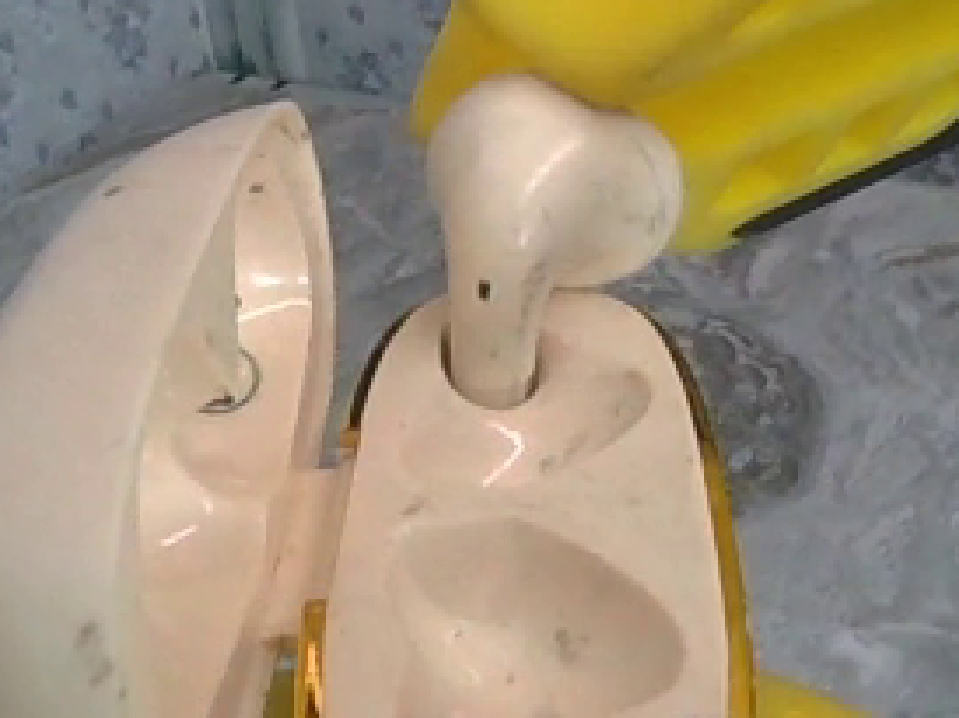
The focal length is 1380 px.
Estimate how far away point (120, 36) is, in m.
0.78
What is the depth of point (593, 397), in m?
0.09
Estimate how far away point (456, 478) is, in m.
0.08
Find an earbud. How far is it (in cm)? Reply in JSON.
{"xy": [554, 187], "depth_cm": 8.5}
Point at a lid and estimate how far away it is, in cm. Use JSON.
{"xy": [134, 422], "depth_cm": 6.6}
